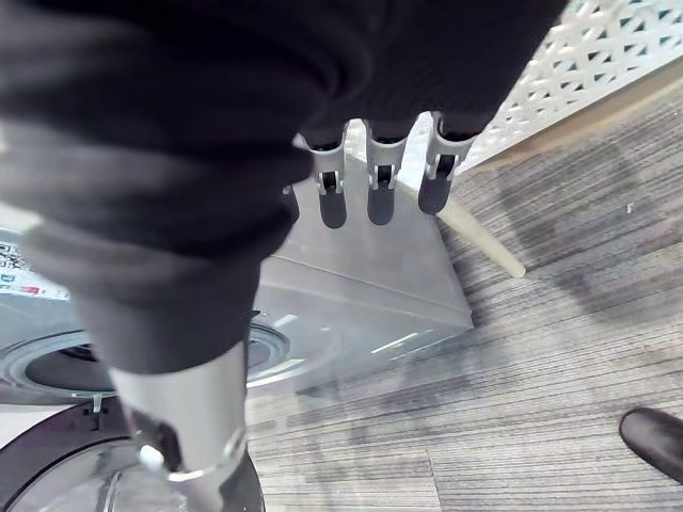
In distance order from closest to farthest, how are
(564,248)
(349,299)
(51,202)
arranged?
(51,202) → (349,299) → (564,248)

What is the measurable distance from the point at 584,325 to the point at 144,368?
1.736 ft

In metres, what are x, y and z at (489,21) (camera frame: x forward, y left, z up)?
(0.062, -0.030, 0.046)

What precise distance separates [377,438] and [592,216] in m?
0.521

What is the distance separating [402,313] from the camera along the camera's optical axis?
1.275ft

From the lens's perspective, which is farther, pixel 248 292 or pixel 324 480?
pixel 324 480

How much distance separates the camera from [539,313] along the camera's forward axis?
18.72 inches

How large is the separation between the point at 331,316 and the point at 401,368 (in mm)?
345

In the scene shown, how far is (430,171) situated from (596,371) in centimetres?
43.5

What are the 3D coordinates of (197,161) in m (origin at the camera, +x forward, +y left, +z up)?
(0.050, 0.019, 0.016)

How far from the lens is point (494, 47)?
69mm

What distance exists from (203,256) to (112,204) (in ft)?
0.050

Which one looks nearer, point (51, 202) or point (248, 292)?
point (51, 202)

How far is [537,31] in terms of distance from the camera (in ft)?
0.224

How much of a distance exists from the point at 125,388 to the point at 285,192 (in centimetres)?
5.4

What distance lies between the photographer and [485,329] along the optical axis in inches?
20.76

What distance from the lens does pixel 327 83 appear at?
0.062 metres

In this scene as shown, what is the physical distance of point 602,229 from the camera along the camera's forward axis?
1.432ft

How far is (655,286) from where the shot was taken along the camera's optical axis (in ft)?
1.294

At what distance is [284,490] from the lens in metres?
0.858

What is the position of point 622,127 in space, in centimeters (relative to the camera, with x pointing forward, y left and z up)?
(43.2, -38.3, 18.8)

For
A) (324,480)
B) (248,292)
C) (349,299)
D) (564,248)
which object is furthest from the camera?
(324,480)
